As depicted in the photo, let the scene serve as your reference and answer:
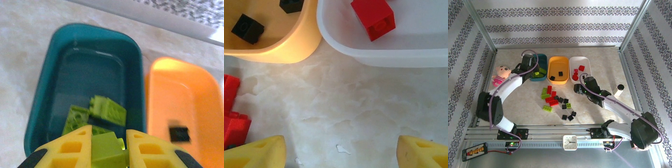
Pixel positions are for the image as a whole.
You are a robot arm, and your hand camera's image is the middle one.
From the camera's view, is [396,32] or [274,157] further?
[396,32]

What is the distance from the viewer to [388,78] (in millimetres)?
202

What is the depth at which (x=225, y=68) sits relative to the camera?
292 mm

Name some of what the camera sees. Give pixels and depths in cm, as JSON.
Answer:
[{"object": "white plastic tub", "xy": [403, 54], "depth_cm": 13.7}]

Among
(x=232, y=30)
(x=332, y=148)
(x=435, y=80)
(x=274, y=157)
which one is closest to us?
(x=274, y=157)

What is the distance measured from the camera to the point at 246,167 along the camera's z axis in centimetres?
6.5

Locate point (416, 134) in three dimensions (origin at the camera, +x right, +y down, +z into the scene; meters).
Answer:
(0.076, 0.048, 0.180)

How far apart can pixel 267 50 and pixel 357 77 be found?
9.8cm

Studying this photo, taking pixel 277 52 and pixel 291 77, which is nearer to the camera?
pixel 277 52

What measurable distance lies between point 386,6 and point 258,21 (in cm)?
19.8

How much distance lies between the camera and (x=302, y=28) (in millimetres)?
183

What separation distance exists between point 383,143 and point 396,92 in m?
0.05

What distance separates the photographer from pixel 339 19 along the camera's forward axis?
0.21 m

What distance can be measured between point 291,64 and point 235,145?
4.56 inches

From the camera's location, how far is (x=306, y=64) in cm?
24.2

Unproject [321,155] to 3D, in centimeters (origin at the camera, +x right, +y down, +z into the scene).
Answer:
(-1.5, 7.6, 20.7)

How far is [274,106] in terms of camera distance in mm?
243

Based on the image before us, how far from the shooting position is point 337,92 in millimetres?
218
